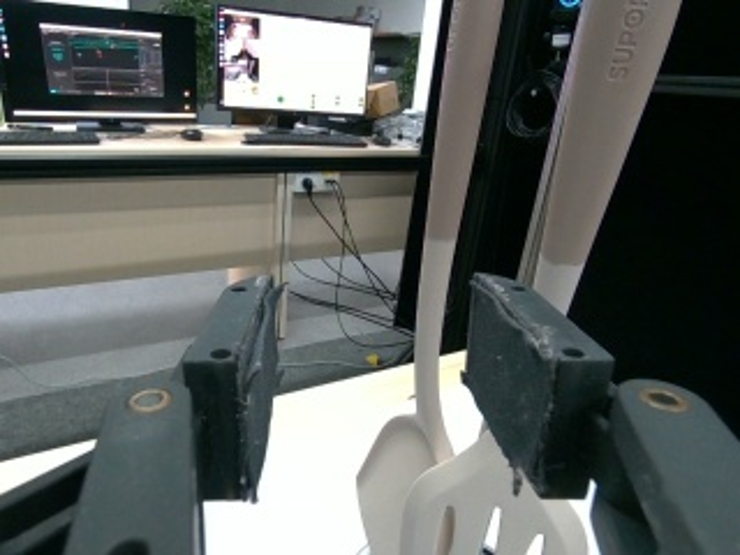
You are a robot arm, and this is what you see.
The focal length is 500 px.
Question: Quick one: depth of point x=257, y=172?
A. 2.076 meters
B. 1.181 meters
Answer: B

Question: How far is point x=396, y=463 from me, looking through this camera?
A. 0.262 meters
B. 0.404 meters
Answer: A

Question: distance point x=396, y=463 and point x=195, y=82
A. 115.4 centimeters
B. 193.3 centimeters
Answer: B

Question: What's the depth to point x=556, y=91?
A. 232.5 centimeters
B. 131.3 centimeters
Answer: B

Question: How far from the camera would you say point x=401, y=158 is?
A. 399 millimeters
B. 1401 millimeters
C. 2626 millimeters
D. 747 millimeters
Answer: B

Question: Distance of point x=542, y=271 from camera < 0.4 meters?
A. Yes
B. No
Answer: A

